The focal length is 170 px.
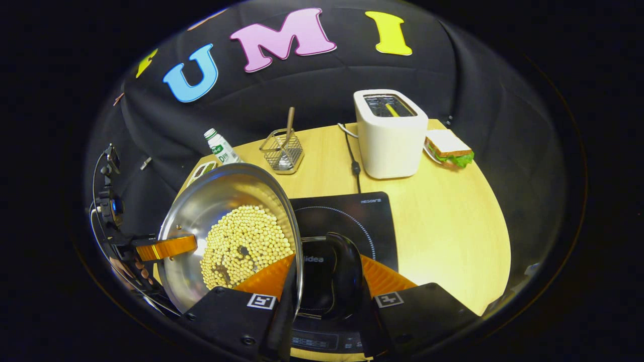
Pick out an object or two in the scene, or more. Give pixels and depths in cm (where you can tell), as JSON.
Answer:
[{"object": "wire basket", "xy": [282, 152]}, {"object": "sandwich", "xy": [448, 148], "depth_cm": 29.2}, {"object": "white toaster", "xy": [391, 133], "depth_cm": 24.6}]

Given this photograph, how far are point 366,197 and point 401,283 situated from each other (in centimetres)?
21.4

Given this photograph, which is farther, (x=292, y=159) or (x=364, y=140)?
(x=292, y=159)

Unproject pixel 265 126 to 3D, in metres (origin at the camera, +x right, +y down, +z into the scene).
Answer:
(-0.282, -0.331, 0.719)

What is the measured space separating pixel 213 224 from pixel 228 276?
10.7 centimetres

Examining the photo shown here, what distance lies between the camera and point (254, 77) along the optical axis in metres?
0.511

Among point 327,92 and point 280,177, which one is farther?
point 327,92

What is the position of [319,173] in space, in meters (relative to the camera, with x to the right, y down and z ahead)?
(-0.008, -0.036, 0.424)

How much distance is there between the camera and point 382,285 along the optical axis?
0.080 meters

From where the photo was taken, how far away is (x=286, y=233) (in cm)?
18.5

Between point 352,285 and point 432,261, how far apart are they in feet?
0.736

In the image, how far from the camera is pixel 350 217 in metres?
0.265

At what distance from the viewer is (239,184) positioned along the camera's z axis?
0.213 m

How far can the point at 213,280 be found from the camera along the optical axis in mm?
166

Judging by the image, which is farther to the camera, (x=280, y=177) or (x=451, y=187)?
(x=280, y=177)

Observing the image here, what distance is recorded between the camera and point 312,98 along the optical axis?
61.0 centimetres

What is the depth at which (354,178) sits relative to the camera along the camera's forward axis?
38.2 centimetres

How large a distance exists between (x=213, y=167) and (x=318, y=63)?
0.665 meters
